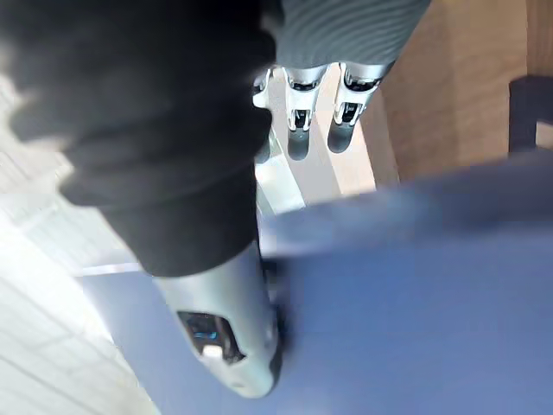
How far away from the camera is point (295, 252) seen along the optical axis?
9.1cm

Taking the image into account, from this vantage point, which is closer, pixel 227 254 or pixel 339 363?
pixel 227 254

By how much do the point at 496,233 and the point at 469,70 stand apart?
57.7 centimetres

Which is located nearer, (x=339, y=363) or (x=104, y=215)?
(x=104, y=215)

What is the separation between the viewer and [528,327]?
2.67 inches

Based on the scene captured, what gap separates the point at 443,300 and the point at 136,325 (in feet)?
0.579

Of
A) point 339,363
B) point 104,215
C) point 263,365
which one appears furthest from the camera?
point 339,363

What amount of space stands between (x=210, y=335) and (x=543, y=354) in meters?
0.092

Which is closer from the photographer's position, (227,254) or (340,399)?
(227,254)

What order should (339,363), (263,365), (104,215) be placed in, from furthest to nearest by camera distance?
(339,363), (263,365), (104,215)

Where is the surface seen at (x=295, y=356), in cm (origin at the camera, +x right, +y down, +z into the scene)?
(1.2, 6.2, 11.6)

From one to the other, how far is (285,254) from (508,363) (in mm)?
79

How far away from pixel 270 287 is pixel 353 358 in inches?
1.73

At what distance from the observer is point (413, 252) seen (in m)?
0.073

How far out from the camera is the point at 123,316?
17.5cm

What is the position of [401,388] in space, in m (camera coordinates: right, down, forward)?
(0.052, 0.067, 0.102)

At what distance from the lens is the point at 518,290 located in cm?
6.6

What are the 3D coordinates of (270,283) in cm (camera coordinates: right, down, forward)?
(0.1, 2.7, 10.6)

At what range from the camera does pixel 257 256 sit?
78mm

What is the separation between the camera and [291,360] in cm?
11.8

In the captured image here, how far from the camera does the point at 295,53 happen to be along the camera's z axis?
0.259 feet

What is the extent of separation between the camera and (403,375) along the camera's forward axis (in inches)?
3.90

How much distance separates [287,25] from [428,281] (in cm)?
8.0
